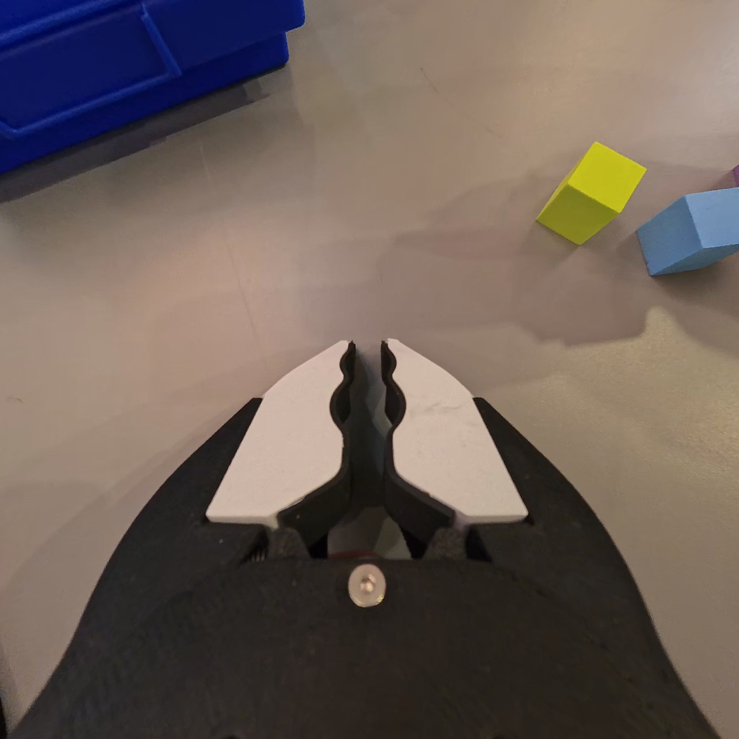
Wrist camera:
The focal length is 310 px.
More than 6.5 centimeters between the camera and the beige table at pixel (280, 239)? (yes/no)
Yes.
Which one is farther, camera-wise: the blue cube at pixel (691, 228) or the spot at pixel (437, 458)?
Looks like the blue cube at pixel (691, 228).
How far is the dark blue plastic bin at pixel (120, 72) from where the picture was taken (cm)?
Its depth is about 13.1 centimeters.
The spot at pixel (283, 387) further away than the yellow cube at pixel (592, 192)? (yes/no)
No.
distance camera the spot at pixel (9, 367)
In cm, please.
Looks like 14.6 centimeters.
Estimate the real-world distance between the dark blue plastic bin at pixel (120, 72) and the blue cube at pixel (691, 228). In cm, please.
approx 24.9 centimeters
